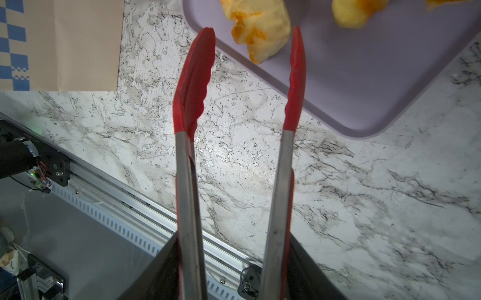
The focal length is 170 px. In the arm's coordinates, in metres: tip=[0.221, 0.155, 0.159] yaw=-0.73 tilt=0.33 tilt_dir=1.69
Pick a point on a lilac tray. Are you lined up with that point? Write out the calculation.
Lilac tray: at (373, 67)
Going straight down, the gripper lands at: (262, 157)
Offset right in the picture ~ 0.111 m
Offset up in the picture ~ 0.105 m
Picture right, in the arm's axes = (cos(yaw), sin(yaw)) = (cos(-0.73), sin(-0.73)) = (0.745, -0.667)
Picture up, in the arm's axes = (-sin(yaw), cos(yaw)) = (0.667, 0.745)
Move = offset right * picture right + offset up * picture up = 0.111 * (0.745, -0.667) + 0.105 * (0.667, 0.745) = (0.153, 0.004) m
Target = tip + move = (0.221, 0.155) + (0.153, 0.004) = (0.374, 0.159) m
Length of the move = sqrt(0.153**2 + 0.004**2) = 0.153 m
Lined up (within 0.02 m)? 0.153 >= 0.02, so no
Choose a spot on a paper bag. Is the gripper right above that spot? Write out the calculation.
Paper bag: at (61, 38)
Going straight down, the gripper lands at: (262, 157)
Offset right in the picture ~ -0.221 m
Offset up in the picture ~ 0.135 m
Picture right, in the arm's axes = (cos(yaw), sin(yaw)) = (cos(-0.73), sin(-0.73)) = (0.745, -0.667)
Picture up, in the arm's axes = (-sin(yaw), cos(yaw)) = (0.667, 0.745)
Move = offset right * picture right + offset up * picture up = -0.221 * (0.745, -0.667) + 0.135 * (0.667, 0.745) = (-0.075, 0.248) m
Target = tip + move = (0.221, 0.155) + (-0.075, 0.248) = (0.146, 0.403) m
Length of the move = sqrt((-0.075)**2 + 0.248**2) = 0.259 m
Lined up (within 0.02 m)? 0.259 >= 0.02, so no
